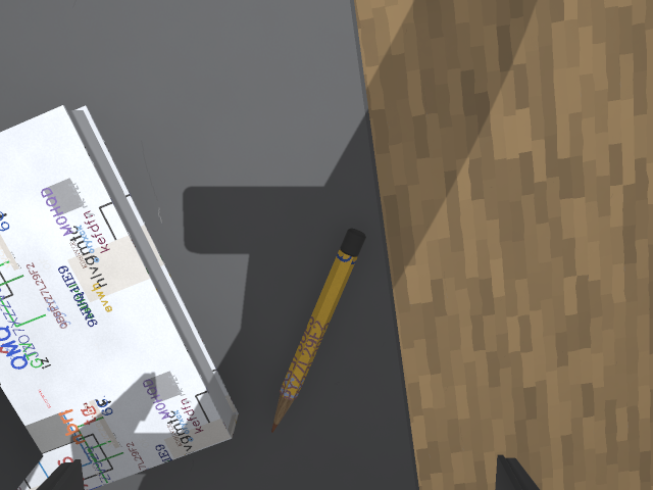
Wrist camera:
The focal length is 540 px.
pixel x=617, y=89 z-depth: 104 centimeters
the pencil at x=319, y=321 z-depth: 26 centimeters
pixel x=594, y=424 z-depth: 122 centimeters
